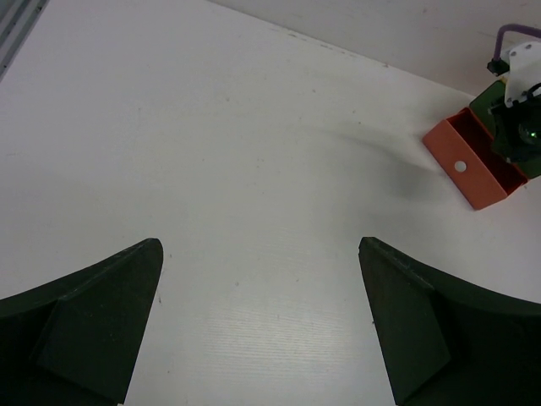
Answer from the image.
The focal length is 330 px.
> what is distance of pixel 319,34 to the camera
Round it.
About 68 centimeters.
> Give me the direct distance from pixel 102,367 to pixel 53,21. Round it.
About 59 centimeters.
> What's farther from the viewpoint: pixel 53,21 or pixel 198,340?
Pixel 53,21.
> Give the 3D distance separating pixel 142,308 and pixel 319,34. Round it.
About 70 centimeters.
